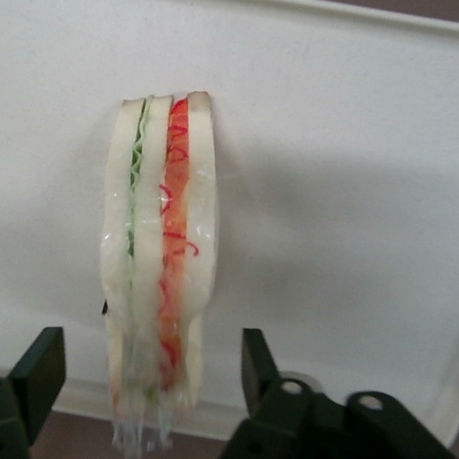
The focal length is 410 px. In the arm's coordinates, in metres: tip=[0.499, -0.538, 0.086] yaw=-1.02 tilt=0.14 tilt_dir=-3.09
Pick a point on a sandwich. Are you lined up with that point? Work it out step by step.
Sandwich: pixel (159, 257)
Going straight down, the gripper lands at: (156, 339)
Error right in the image ~ 0.002 m
Error up in the image ~ 0.035 m
Image right, in the arm's axes = (cos(yaw), sin(yaw)) = (cos(-1.02), sin(-1.02)) = (0.523, -0.852)
Image up, in the arm's axes = (-sin(yaw), cos(yaw)) = (0.852, 0.523)
Move = error right * image right + error up * image up = 0.002 * (0.523, -0.852) + 0.035 * (0.852, 0.523) = (0.031, 0.017) m
New position = tip + move = (0.499, -0.538) + (0.031, 0.017) = (0.530, -0.521) m
Length of the move = sqrt(0.031**2 + 0.017**2) = 0.035 m
Lined up (within 0.02 m)? 0.035 >= 0.02, so no
